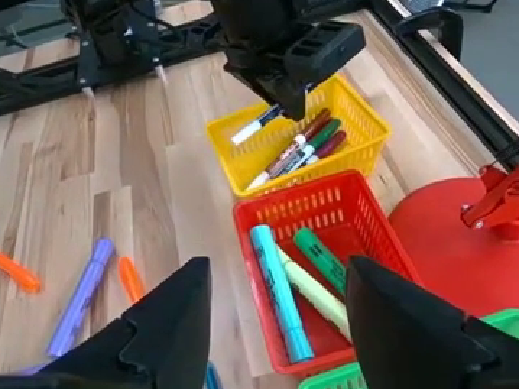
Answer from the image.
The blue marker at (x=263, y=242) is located 28.5 centimeters from the end effector's fingertips.
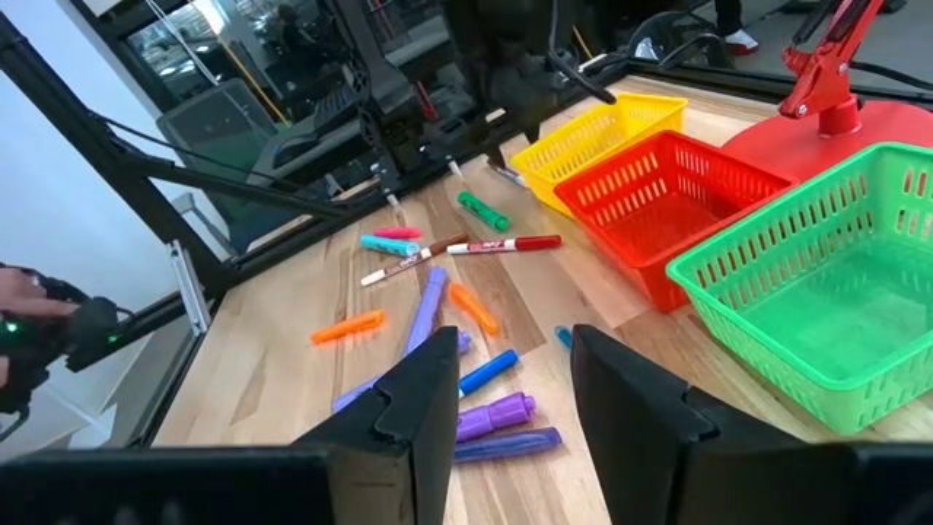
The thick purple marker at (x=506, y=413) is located 20.0 centimeters from the end effector's fingertips.
